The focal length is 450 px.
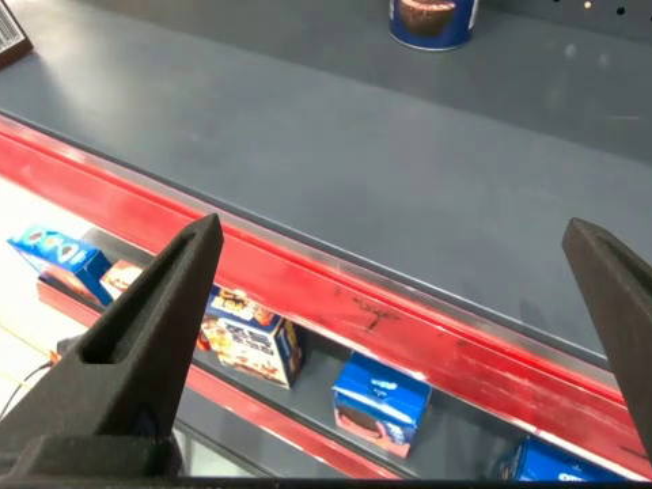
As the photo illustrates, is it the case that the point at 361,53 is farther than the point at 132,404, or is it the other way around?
the point at 361,53

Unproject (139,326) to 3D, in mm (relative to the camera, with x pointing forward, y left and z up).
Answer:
(88, 35, -16)

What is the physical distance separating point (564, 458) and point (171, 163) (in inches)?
15.47

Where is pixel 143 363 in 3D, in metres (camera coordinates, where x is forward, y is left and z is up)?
(0.079, 0.031, -0.021)

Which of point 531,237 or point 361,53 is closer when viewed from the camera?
point 531,237

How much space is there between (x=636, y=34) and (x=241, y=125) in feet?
1.115

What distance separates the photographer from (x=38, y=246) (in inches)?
26.31

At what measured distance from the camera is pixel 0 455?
2.55 inches

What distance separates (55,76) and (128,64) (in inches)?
2.03

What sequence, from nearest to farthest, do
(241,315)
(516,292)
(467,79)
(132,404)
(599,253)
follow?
(132,404) → (599,253) → (516,292) → (467,79) → (241,315)

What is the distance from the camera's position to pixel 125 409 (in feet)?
0.241

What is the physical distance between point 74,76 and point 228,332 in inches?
10.91

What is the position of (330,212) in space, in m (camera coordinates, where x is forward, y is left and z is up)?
(0.255, -0.003, 0.019)

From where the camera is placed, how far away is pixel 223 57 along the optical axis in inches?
13.68

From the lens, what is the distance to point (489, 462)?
1.560 ft

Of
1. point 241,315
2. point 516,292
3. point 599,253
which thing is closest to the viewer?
point 599,253

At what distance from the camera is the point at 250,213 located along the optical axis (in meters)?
0.259

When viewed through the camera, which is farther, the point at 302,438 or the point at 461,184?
the point at 302,438

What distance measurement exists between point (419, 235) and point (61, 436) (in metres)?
0.204

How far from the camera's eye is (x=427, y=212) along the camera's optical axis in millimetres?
254

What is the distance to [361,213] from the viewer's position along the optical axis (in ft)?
0.833

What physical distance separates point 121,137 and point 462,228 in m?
0.223

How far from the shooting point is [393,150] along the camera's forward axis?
283 mm
